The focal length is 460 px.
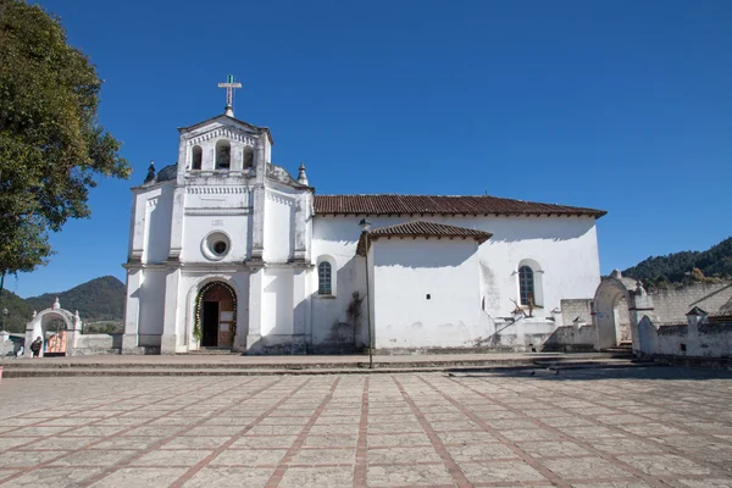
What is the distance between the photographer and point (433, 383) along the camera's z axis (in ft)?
36.9

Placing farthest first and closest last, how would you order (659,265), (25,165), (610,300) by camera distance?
(659,265) > (610,300) > (25,165)

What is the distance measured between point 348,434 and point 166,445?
7.10 feet

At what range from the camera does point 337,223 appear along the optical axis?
2502 cm

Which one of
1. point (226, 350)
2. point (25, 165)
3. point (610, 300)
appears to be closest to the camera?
point (25, 165)

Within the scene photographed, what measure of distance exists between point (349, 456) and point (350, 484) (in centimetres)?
87

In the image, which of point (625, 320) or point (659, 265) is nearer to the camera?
point (625, 320)

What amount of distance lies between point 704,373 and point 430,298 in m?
10.6

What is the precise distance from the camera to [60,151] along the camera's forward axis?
1412 centimetres

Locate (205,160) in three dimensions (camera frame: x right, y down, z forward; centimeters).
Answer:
(-838, -436, 2420)

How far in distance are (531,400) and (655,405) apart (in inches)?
74.7

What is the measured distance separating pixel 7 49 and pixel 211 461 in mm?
13907

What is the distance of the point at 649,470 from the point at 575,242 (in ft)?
78.0

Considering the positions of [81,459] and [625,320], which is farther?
[625,320]

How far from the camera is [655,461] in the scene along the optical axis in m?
4.50

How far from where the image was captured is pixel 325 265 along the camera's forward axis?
24.9m

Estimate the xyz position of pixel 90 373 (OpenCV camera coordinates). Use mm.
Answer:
(-8736, 4126, 14719)

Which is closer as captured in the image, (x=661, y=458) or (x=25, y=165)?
(x=661, y=458)

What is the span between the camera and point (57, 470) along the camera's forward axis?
455cm

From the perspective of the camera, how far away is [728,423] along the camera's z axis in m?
6.02

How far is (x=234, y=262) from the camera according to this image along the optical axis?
75.8 ft

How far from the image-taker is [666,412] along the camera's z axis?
22.4 ft

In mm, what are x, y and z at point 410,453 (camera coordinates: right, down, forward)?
(477, 2243, 4969)
